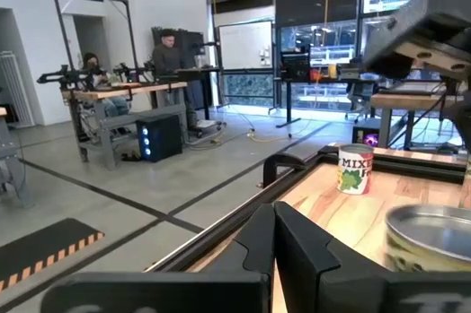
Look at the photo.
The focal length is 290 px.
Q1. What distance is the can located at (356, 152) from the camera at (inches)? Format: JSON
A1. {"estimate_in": 21.9}

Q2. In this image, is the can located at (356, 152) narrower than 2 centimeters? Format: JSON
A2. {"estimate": false}

